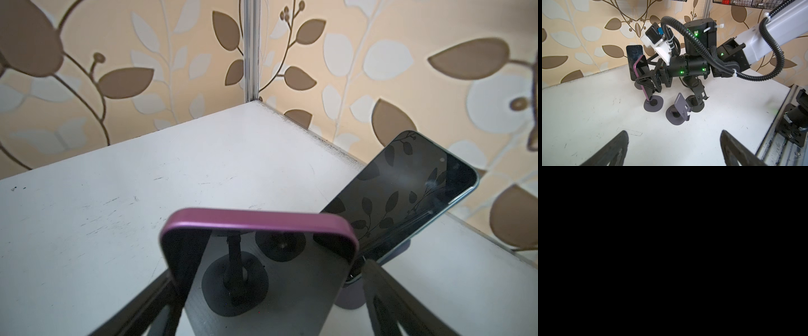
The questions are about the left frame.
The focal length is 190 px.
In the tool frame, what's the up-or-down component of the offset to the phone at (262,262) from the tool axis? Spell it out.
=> up by two centimetres
